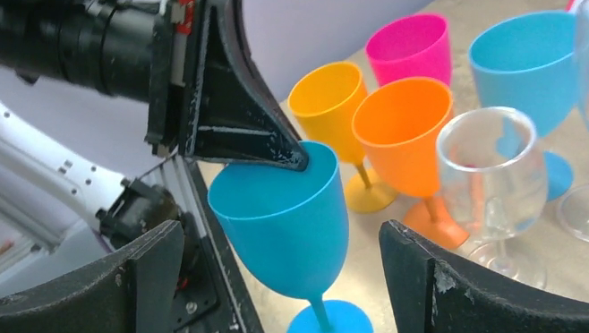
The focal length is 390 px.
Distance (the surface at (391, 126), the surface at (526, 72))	5 in
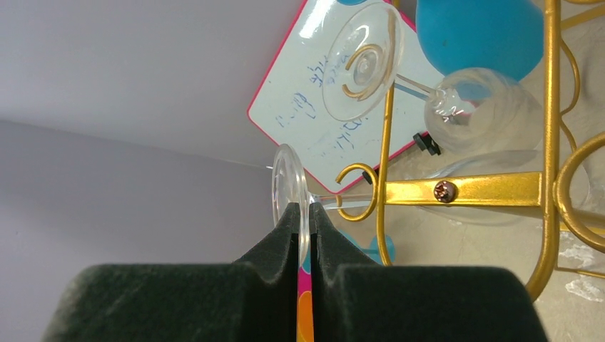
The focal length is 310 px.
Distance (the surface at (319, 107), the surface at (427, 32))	15 in
